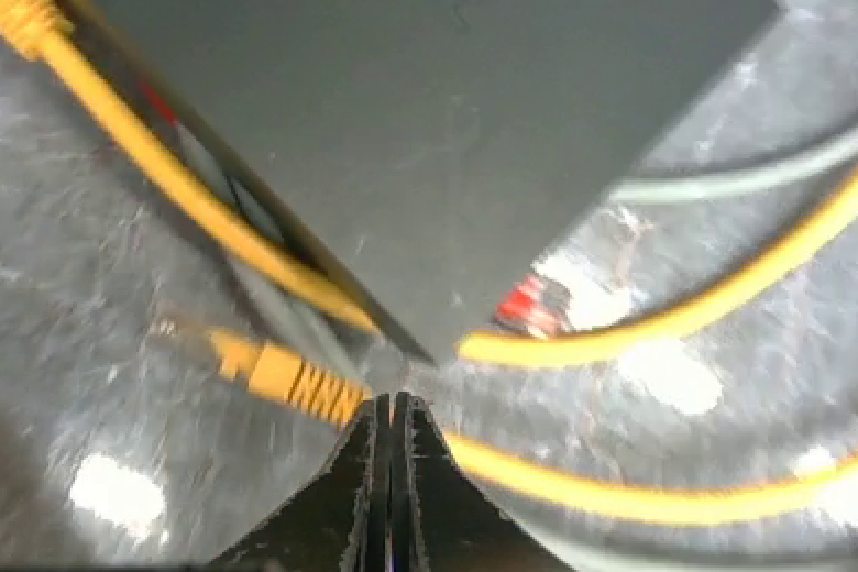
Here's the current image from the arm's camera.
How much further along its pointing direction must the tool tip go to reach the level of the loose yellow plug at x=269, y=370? Roughly 1.4 cm.
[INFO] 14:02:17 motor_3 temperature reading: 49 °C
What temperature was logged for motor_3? 49 °C
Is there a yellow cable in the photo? Yes, there is.
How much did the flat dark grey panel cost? The photo can't tell what the panel cost.
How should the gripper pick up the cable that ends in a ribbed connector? Grip the connector body gently.
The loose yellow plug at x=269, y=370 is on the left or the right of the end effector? Left.
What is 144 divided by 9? 144 divided by 9 is 16.
